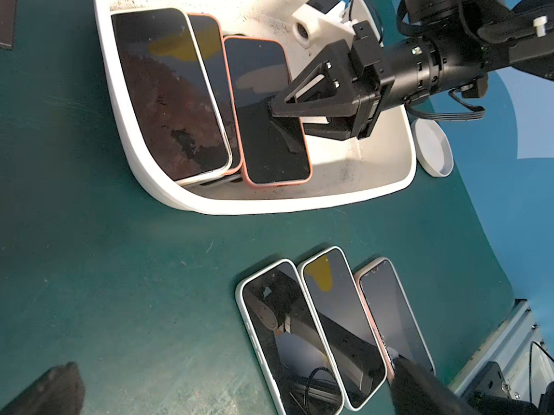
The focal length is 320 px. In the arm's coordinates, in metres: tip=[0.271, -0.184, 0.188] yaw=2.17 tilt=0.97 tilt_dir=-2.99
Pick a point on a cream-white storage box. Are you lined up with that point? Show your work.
Cream-white storage box: at (281, 206)
Going straight down, the gripper lands at: (109, 339)
Gap right in the image ≈ 0.102 m
Gap up in the image ≈ 0.087 m
Image right, in the arm's axes = (cos(yaw), sin(yaw)) = (cos(2.17), sin(2.17)) = (-0.564, 0.826)
Image up, in the arm's axes = (-sin(yaw), cos(yaw)) = (-0.826, -0.564)
Move = gap right × image right + gap up × image up = 0.102 × (-0.564, 0.826) + 0.087 × (-0.826, -0.564) = (-0.129, 0.035) m
Target = tip + move = (0.271, -0.184) + (-0.129, 0.035) = (0.142, -0.149) m
Length of the move = √((-0.129)² + 0.035²) = 0.134 m
Lined up (within 0.02 m)? 0.134 ≥ 0.02, so no
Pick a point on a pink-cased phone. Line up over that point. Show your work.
Pink-cased phone: at (264, 110)
Going straight down, the gripper lands at: (109, 339)
Gap right in the image ≈ 0.112 m
Gap up in the image ≈ 0.191 m
Image right, in the arm's axes = (cos(yaw), sin(yaw)) = (cos(2.17), sin(2.17)) = (-0.564, 0.826)
Image up, in the arm's axes = (-sin(yaw), cos(yaw)) = (-0.826, -0.564)
Move = gap right × image right + gap up × image up = 0.112 × (-0.564, 0.826) + 0.191 × (-0.826, -0.564) = (-0.221, -0.015) m
Target = tip + move = (0.271, -0.184) + (-0.221, -0.015) = (0.050, -0.199) m
Length of the move = √((-0.221)² + (-0.015)²) = 0.222 m
Lined up before the move (within 0.02 m)? 0.222 ≥ 0.02, so no
